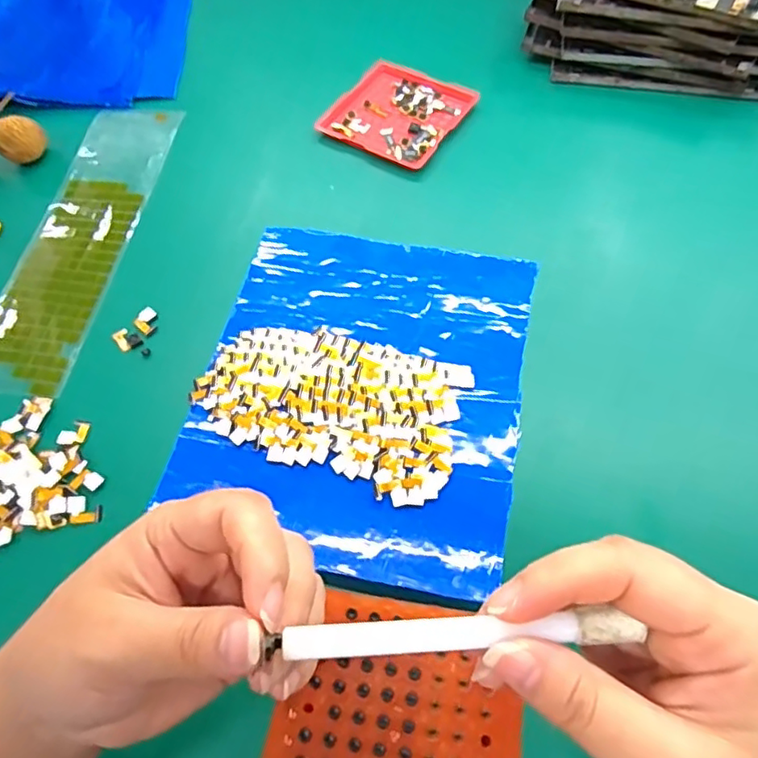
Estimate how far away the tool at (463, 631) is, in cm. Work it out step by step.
Edge pixels: (281, 641), (641, 622)
True size parallel to the image plane ≈ 10.0 cm
Apparent size = √((641 − 281)² + (641 − 622)²) = 361 px
Focal length ≈ 590 px
Depth = focal length × true size / apparent size = 590 × 10.0 / 361 = 16.3 cm
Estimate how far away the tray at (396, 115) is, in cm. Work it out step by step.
Edge pixels: (315, 129), (478, 93)
True size parallel to the image plane ≈ 13.7 cm
Apparent size = √((478 − 315)² + (129 − 93)²) = 167 px
Depth = focal length × true size / apparent size = 590 × 13.7 / 167 = 48.4 cm
